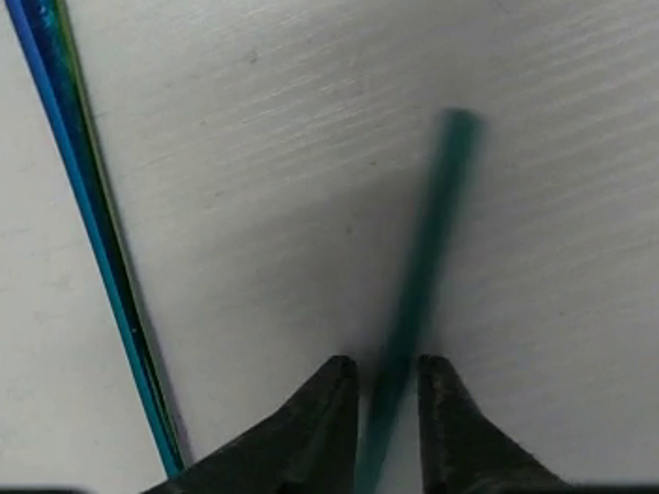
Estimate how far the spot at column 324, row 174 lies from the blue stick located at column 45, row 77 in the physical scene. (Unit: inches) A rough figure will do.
It comes to 2 inches.
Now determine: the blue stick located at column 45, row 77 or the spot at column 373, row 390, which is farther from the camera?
The spot at column 373, row 390, it's more distant.
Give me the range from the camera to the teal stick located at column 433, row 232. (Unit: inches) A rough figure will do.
Maybe 5 inches.
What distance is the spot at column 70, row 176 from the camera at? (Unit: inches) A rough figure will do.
Maybe 5 inches.
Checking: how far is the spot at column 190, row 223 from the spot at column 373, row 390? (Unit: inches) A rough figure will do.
Roughly 2 inches in a straight line.
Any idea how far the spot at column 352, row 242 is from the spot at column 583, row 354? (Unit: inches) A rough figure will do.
The distance is about 2 inches.
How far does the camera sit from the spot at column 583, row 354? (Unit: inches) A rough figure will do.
Somewhere near 6 inches.
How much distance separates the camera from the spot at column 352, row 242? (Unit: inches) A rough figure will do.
5 inches from the camera.
